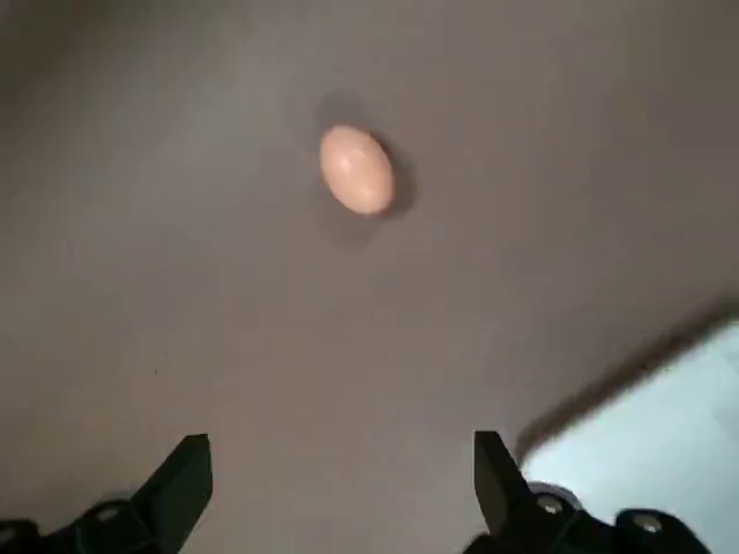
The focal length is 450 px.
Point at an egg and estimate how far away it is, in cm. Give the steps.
Pixel: (355, 164)
Opposite edges: (339, 126), (374, 214)
Apparent span = sqrt((374 - 339)^2 + (214 - 126)^2) = 95 px
Physical span ≈ 5.7 cm
Distance from the camera = focal length * physical span / apparent span = 450 * 5.7 / 95 = 27.0 cm
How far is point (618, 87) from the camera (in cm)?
28.6
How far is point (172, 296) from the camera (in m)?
0.341
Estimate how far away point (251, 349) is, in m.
0.346
